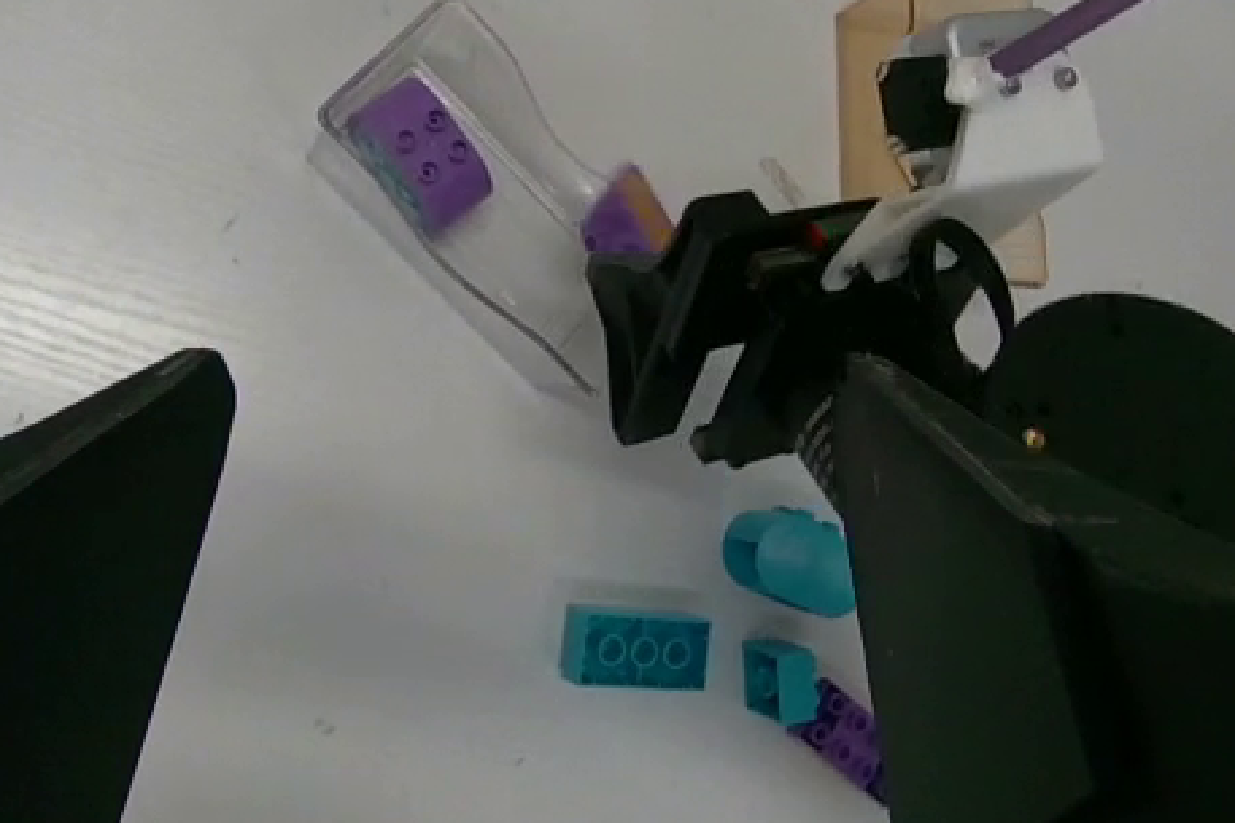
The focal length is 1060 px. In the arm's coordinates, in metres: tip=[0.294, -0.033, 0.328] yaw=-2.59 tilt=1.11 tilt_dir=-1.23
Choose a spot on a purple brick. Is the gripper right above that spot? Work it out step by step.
Purple brick: pixel (411, 141)
Going straight down, the gripper lands at: (240, 429)
Offset right in the picture ≈ 0.055 m
Offset up in the picture ≈ 0.118 m
Picture right, in the arm's axes = (cos(yaw), sin(yaw)) = (cos(-2.59), sin(-2.59)) = (-0.852, -0.524)
Picture up, in the arm's axes = (-sin(yaw), cos(yaw)) = (0.524, -0.852)
Move = offset right * picture right + offset up * picture up = 0.055 * (-0.852, -0.524) + 0.118 * (0.524, -0.852) = (0.015, -0.129) m
New position = tip + move = (0.294, -0.033) + (0.015, -0.129) = (0.309, -0.162) m
Length of the move = sqrt(0.015^2 + (-0.129)^2) = 0.130 m
Lined up (within 0.02 m)? 0.130 >= 0.02, so no
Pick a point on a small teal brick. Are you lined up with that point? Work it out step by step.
Small teal brick: pixel (616, 643)
Going straight down, the gripper lands at: (240, 429)
Offset right in the picture ≈ 0.163 m
Offset up in the picture ≈ -0.090 m
Picture right, in the arm's axes = (cos(yaw), sin(yaw)) = (cos(-2.59), sin(-2.59)) = (-0.852, -0.524)
Picture up, in the arm's axes = (-sin(yaw), cos(yaw)) = (0.524, -0.852)
Move = offset right * picture right + offset up * picture up = 0.163 * (-0.852, -0.524) + (-0.090) * (0.524, -0.852) = (-0.186, -0.009) m
New position = tip + move = (0.294, -0.033) + (-0.186, -0.009) = (0.108, -0.042) m
Length of the move = sqrt((-0.186)^2 + (-0.009)^2) = 0.186 m
Lined up (within 0.02 m)? 0.186 >= 0.02, so no
